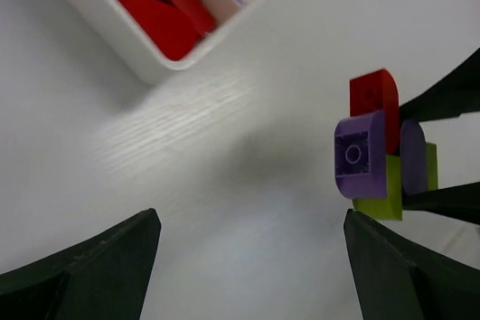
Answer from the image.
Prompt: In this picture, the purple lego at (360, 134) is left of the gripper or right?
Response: right

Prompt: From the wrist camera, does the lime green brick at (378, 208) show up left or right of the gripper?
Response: right

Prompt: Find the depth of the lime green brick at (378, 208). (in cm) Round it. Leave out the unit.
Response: 26

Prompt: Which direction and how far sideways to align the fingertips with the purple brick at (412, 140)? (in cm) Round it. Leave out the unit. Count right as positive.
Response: +12

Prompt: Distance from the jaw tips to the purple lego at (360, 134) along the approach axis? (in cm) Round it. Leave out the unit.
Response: 10

